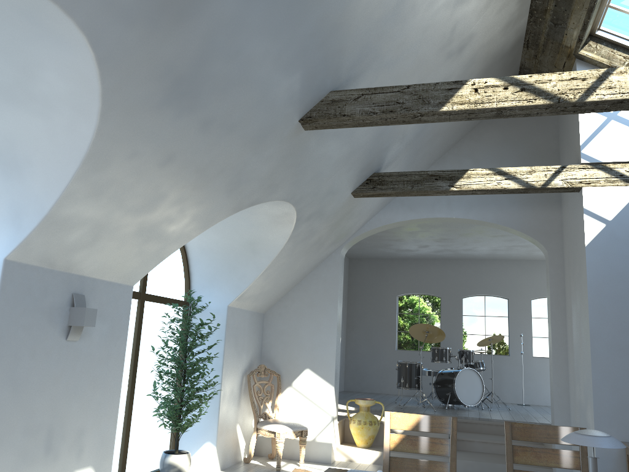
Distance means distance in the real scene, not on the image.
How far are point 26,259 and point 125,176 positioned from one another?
803 millimetres

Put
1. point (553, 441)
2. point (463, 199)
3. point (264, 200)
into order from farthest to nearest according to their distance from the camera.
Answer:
point (463, 199) → point (264, 200) → point (553, 441)

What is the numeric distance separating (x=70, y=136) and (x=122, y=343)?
1963 millimetres

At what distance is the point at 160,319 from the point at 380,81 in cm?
337

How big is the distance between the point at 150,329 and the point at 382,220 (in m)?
3.24

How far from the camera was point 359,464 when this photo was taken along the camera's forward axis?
22.2ft

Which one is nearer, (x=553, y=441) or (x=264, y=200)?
(x=553, y=441)

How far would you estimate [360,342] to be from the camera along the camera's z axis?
12088 millimetres

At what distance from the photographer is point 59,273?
12.1ft

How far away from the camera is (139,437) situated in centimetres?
548

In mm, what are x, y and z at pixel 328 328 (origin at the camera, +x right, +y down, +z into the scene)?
(180, 1205, 7099)

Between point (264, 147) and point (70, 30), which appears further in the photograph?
point (264, 147)

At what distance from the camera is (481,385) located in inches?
365

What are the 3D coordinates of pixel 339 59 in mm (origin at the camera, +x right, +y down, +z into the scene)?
(185, -1275, 3947)

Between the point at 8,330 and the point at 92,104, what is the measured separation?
4.92 ft

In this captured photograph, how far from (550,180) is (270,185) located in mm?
2888

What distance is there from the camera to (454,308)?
38.4ft

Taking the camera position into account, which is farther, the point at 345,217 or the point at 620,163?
the point at 345,217

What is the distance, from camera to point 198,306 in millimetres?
6371

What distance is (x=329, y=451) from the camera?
6769mm

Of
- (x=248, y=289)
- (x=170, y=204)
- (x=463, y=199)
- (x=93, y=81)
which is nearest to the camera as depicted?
(x=93, y=81)

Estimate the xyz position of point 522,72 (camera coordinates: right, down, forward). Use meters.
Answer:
(2.51, -1.97, 6.57)

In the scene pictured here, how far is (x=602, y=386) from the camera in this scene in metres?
5.00
